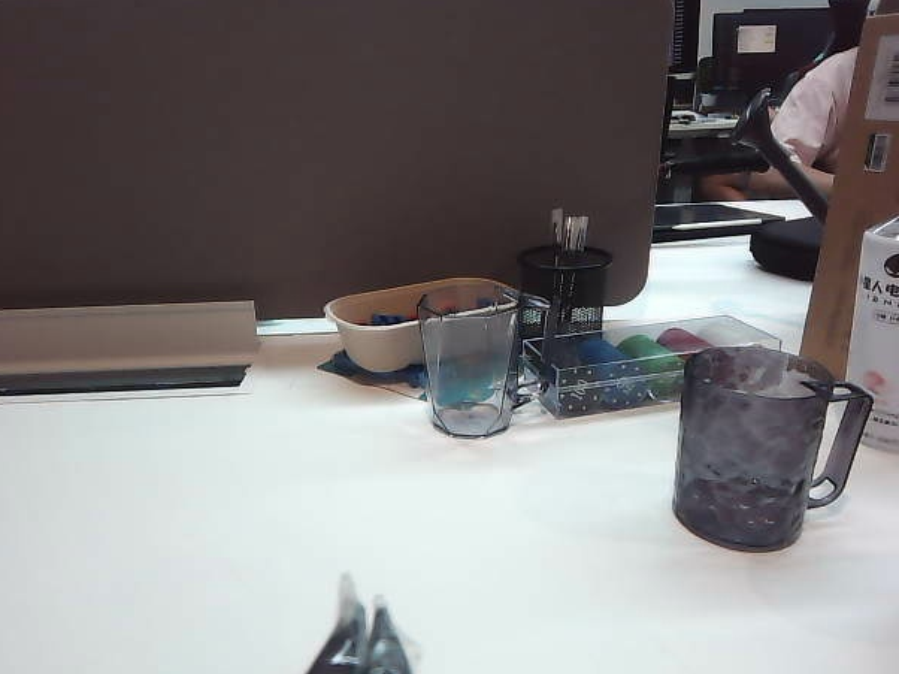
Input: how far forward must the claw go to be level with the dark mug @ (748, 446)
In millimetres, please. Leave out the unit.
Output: 229
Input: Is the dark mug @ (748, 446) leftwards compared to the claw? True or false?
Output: false
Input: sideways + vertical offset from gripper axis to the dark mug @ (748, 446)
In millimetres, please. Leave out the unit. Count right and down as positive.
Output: 177, 154
